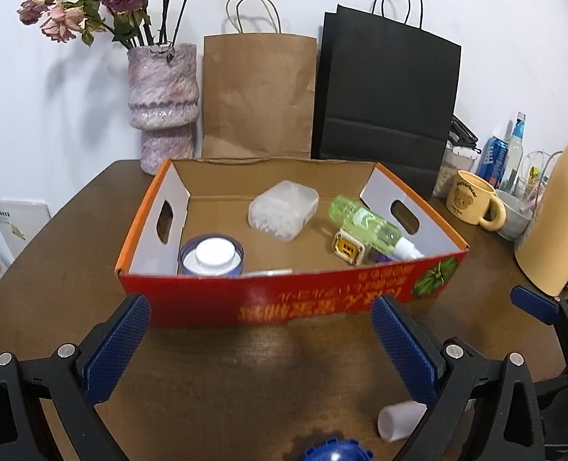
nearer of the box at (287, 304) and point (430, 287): box at (287, 304)
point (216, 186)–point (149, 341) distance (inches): 9.5
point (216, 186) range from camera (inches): 14.4
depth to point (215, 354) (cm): 18.7
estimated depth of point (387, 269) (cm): 20.1
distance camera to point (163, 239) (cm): 24.1
